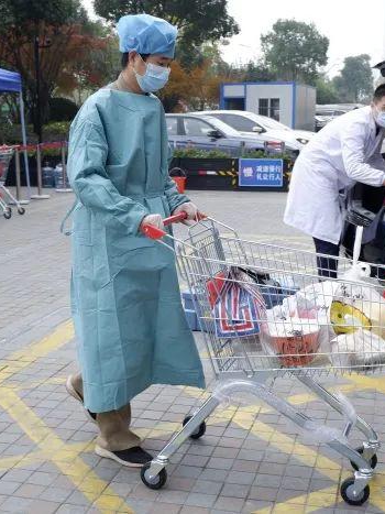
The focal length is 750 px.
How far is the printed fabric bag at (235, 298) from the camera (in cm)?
310.9
